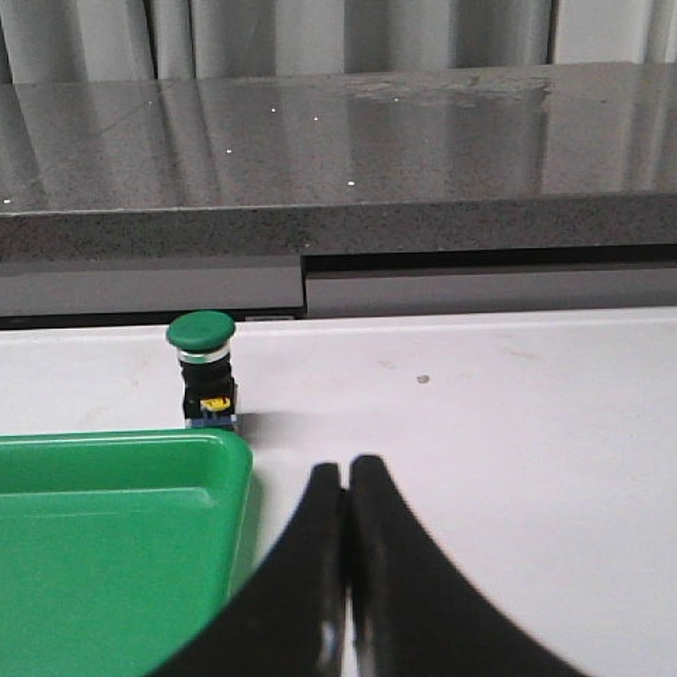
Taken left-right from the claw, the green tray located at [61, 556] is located 14.3 cm left.
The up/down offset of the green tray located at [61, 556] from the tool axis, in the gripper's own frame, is 16.0 cm down.
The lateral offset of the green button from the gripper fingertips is 8.3 cm left.
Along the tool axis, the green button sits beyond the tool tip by 26.5 cm.
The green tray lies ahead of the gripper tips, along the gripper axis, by 18.6 cm.
